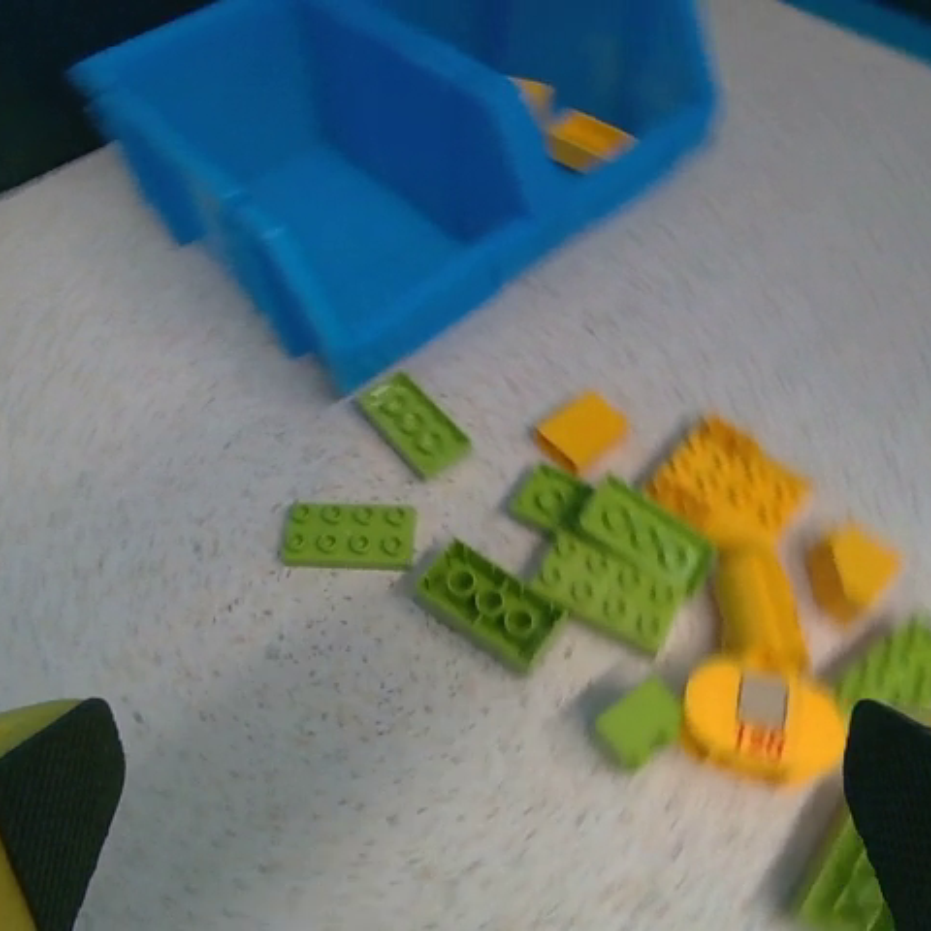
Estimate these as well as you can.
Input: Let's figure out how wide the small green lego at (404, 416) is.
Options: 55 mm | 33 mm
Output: 33 mm
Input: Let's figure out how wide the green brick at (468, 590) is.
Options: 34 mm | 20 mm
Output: 34 mm
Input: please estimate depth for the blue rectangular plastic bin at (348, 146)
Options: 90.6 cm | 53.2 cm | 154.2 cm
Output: 53.2 cm
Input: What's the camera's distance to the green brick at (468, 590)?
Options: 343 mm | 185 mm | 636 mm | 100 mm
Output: 343 mm
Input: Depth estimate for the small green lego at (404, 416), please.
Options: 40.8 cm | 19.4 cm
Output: 40.8 cm
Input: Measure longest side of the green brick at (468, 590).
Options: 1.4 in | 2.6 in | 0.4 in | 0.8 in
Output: 2.6 in
